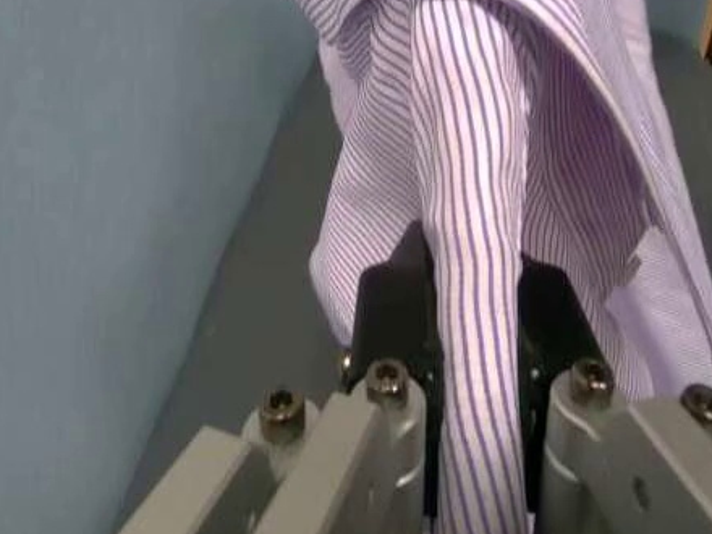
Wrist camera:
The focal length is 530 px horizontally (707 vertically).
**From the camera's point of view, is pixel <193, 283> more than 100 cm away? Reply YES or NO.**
NO

